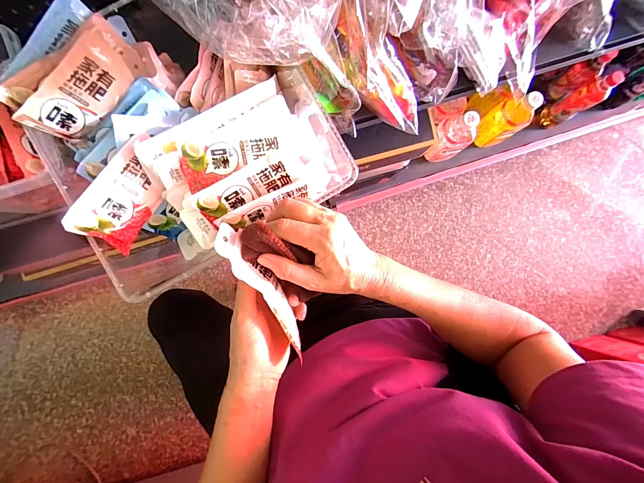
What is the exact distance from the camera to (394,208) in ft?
3.32

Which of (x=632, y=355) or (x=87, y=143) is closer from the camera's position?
(x=87, y=143)

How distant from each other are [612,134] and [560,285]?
0.60 m

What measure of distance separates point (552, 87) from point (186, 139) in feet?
3.46

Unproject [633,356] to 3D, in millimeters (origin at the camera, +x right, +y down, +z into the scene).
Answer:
(941, 349, 866)

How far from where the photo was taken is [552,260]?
987mm

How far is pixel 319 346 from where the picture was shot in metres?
0.35

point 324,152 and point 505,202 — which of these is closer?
point 324,152

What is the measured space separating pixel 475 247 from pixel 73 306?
4.495 feet

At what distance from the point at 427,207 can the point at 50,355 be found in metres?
1.36

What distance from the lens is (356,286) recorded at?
289 millimetres

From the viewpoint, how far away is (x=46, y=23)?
29.7cm

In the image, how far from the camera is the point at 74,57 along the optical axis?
30.1cm

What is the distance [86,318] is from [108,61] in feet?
3.08

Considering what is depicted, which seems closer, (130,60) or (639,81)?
(130,60)

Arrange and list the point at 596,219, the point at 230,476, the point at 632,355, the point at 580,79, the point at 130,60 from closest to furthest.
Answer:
the point at 230,476 < the point at 130,60 < the point at 580,79 < the point at 632,355 < the point at 596,219

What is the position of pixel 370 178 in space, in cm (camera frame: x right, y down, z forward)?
(13.1, -17.0, 77.8)

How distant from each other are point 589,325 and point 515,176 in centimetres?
57.5

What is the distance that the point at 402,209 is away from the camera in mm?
1014

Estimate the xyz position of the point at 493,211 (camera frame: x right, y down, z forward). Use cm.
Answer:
(60.4, -10.7, 101.0)

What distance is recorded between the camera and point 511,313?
0.33 meters

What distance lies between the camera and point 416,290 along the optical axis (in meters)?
0.31

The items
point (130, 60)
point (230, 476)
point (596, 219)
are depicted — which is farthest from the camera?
point (596, 219)
